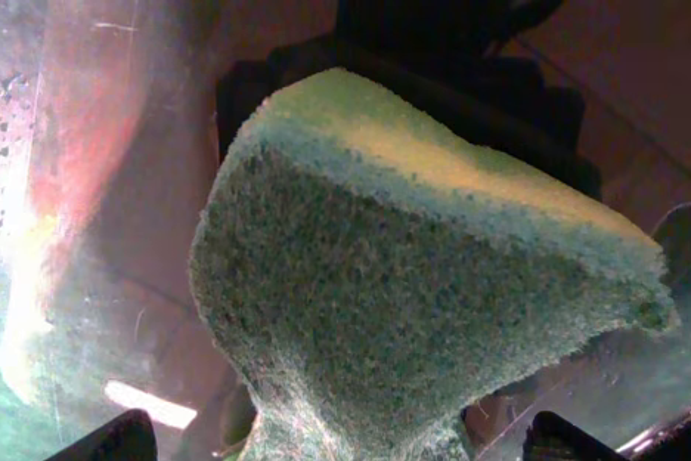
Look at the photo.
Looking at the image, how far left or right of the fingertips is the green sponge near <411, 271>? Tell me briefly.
Close to 0.4in to the right.
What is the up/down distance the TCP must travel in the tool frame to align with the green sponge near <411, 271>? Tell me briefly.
Go 1.7in up.
